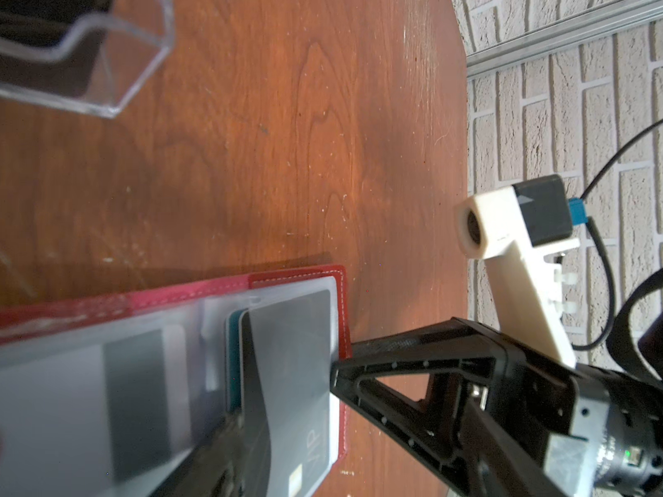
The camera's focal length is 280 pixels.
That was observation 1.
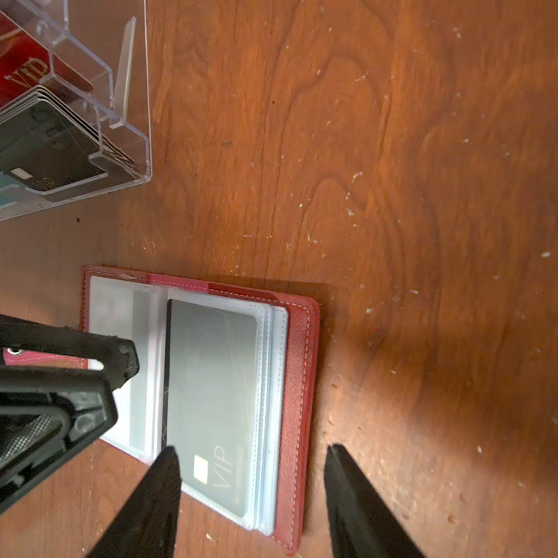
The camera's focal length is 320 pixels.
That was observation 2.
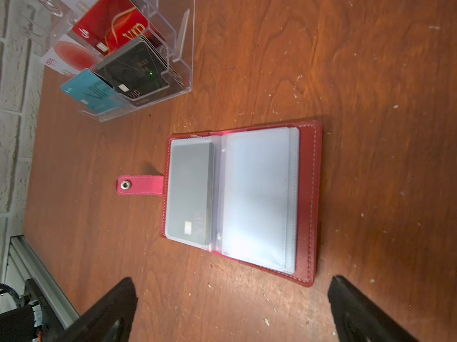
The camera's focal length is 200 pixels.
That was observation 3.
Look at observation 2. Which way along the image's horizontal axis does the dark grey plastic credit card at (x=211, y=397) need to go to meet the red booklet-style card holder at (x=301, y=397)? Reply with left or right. Right
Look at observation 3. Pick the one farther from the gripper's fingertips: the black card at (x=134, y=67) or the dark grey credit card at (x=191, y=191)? The black card
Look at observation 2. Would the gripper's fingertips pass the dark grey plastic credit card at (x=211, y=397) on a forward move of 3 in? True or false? True
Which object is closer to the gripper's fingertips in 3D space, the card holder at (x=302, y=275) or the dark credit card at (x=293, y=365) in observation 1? The dark credit card
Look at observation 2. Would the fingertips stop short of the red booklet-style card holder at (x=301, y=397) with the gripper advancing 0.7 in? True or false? True
